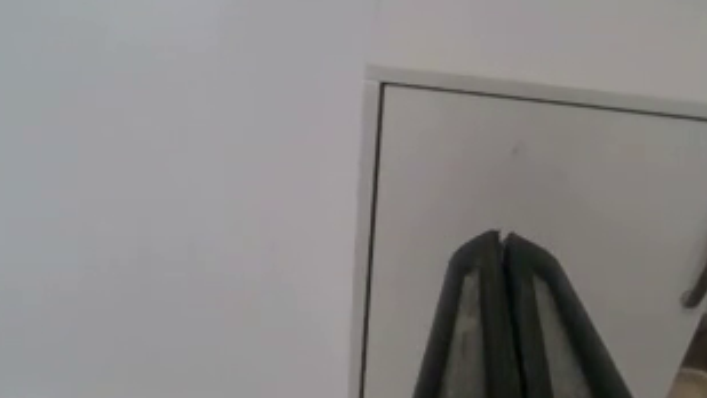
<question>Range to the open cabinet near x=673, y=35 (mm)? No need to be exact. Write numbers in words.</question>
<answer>four hundred ninety-one millimetres</answer>
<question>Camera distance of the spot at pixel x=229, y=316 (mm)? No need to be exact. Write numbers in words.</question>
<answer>eight hundred ninety-nine millimetres</answer>
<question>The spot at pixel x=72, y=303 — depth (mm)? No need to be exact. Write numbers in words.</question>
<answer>nine hundred thirteen millimetres</answer>
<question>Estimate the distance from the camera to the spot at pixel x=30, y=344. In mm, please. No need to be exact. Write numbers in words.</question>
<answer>nine hundred fifty-six millimetres</answer>
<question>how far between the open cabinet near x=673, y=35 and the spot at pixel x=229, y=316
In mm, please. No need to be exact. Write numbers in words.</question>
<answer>five hundred ninety-seven millimetres</answer>
